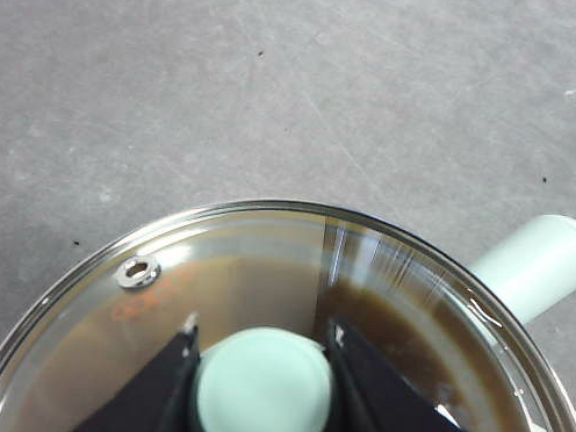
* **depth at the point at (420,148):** 39.8cm
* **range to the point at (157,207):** 35.4cm
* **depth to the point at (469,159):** 39.4cm
